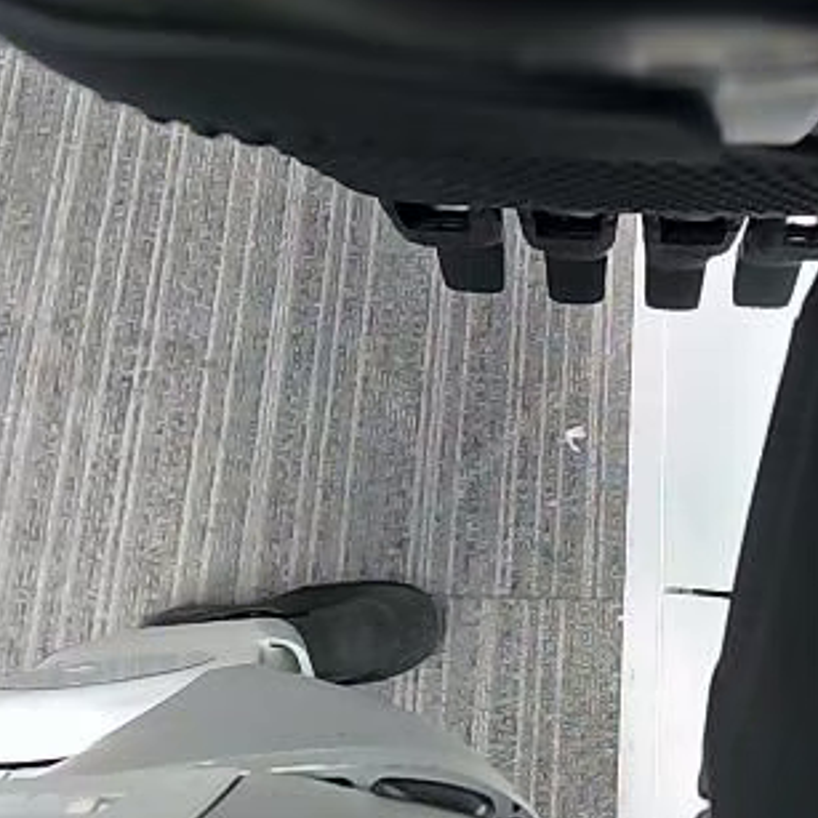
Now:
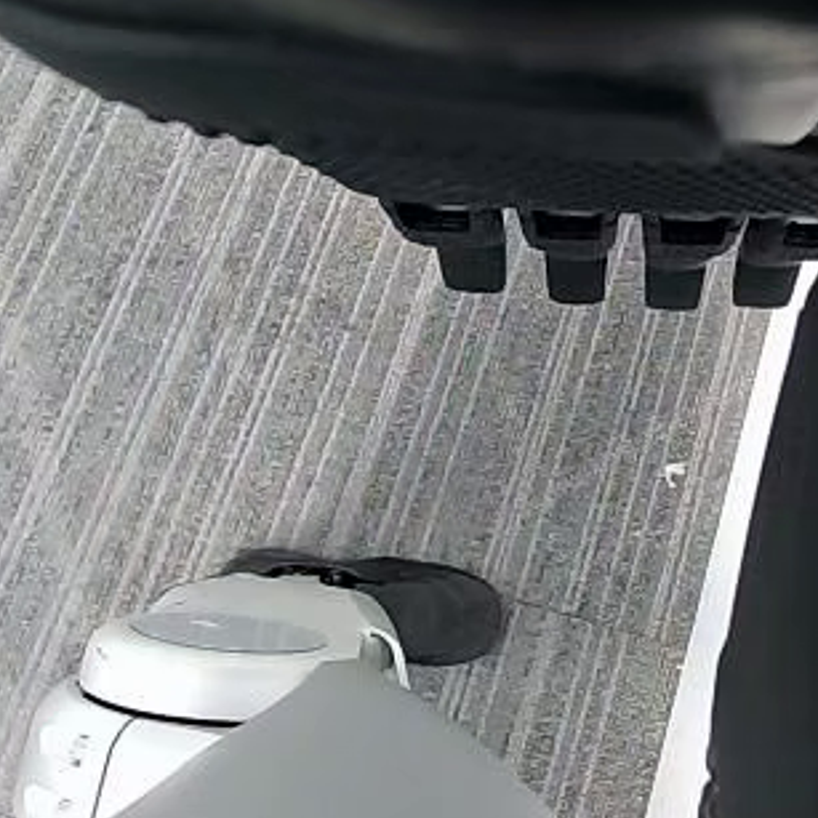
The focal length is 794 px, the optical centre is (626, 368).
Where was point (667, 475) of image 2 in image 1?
[569, 441]
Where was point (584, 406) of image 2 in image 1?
[473, 392]
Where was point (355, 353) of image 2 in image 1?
[221, 389]
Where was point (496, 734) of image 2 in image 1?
[458, 727]
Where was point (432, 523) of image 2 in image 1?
[345, 541]
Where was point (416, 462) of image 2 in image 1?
[313, 485]
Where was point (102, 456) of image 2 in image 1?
out of view
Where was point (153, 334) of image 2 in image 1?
out of view
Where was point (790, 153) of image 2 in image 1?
on the gripper
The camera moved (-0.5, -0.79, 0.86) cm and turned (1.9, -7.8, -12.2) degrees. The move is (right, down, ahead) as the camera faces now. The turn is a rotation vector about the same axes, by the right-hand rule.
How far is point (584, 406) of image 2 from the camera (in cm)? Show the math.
Match in image 1: (473, 392)
Lens distortion: small
Corrected for the turn = (473, 392) rotated by (-1.9, 7.8, 12.2) degrees = (578, 397)
Parallax in y = 397 - 406 = -9 px, too small to triangulate
Depth by eye ≈ 62.5 cm
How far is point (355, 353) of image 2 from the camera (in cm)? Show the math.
Match in image 1: (221, 389)
Lens distortion: small
Corrected for the turn = (221, 389) rotated by (-1.9, 7.8, 12.2) degrees = (350, 343)
Parallax in y = 343 - 353 = -10 px
Pixels from centre = 343 - 368 = -25 px
Depth = (focal length · move down - pixels from centre · move ahead) / parallax = (794 · (-0.79) - (-25) · 0.86) / (-10) = (-627.26 - (-21.5)) / (-10) = -605.76 / (-10) = 60.6 cm
